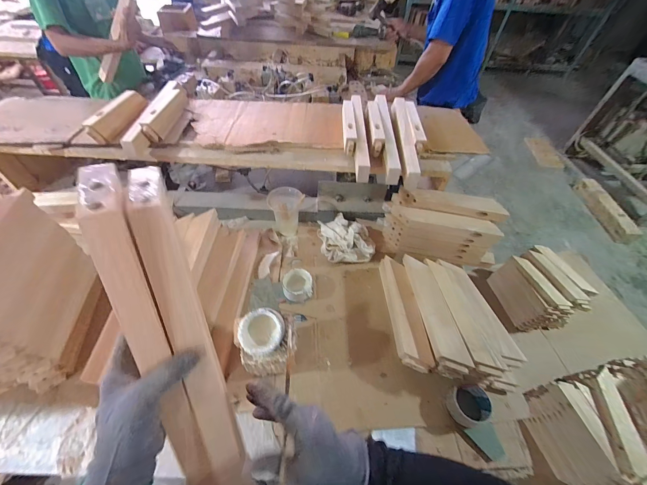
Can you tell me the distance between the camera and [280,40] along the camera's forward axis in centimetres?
161.9

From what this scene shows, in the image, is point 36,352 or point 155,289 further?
point 36,352

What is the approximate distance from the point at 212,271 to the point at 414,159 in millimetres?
596

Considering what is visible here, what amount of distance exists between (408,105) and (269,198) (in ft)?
1.703

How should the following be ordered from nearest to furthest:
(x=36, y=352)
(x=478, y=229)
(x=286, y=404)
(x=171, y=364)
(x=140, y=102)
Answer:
(x=171, y=364) → (x=286, y=404) → (x=36, y=352) → (x=478, y=229) → (x=140, y=102)

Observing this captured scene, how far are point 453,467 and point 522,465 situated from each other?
358 millimetres

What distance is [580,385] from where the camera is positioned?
94.1 centimetres

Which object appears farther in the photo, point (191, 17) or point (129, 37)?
point (191, 17)

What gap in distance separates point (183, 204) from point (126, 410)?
803mm

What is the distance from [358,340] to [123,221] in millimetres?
601

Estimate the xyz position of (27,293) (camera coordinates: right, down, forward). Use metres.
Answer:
(-0.603, 0.103, 0.555)

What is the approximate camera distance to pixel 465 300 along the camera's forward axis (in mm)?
686

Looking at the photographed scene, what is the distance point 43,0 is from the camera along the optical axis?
0.945 m

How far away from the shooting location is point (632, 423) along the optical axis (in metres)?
0.866

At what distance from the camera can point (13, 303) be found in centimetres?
52.7

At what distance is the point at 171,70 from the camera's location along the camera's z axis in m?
1.490

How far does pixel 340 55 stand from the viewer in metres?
1.622

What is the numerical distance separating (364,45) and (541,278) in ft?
5.106

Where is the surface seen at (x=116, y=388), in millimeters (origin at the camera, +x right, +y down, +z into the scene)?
(-200, 141, 264)

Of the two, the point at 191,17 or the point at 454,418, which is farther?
the point at 191,17

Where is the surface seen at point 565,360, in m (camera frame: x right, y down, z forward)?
(1.140, 0.556, 1.285)

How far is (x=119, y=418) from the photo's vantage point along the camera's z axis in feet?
0.794

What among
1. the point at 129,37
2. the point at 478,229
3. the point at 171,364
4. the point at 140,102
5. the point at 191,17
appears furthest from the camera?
the point at 191,17
